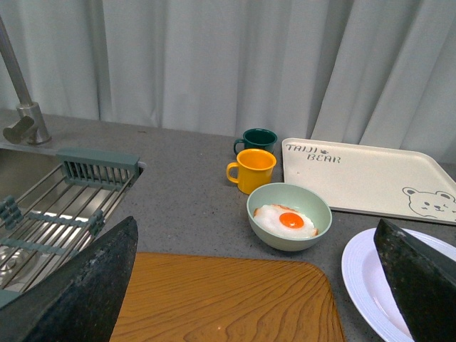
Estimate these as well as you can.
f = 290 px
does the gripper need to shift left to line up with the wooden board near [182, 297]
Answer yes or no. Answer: yes
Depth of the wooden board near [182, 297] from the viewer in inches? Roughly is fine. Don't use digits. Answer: fourteen inches
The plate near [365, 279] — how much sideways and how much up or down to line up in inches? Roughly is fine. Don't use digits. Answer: seven inches right and ten inches down
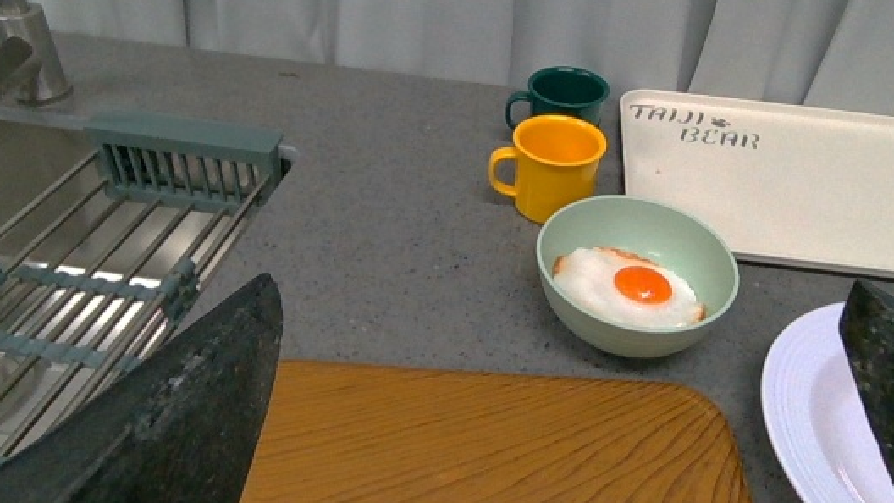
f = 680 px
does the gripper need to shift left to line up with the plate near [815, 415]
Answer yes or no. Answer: no
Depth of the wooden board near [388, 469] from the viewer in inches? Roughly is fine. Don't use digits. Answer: fourteen inches
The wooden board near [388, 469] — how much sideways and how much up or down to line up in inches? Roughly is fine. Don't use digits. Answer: three inches left and ten inches down
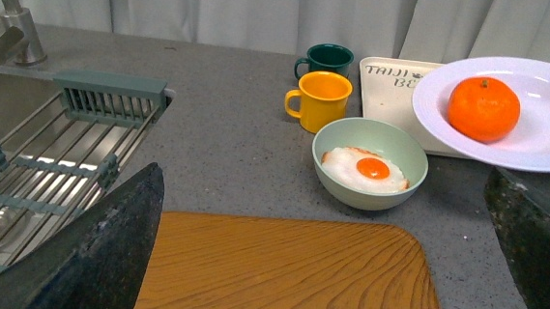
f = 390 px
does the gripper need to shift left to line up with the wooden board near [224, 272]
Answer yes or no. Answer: yes
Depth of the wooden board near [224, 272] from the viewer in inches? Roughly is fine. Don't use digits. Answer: fourteen inches
